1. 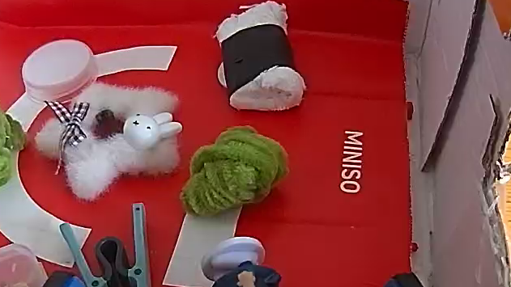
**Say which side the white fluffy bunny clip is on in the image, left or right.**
Left

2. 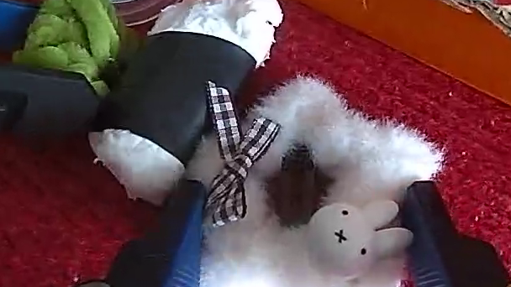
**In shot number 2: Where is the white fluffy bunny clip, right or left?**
Right

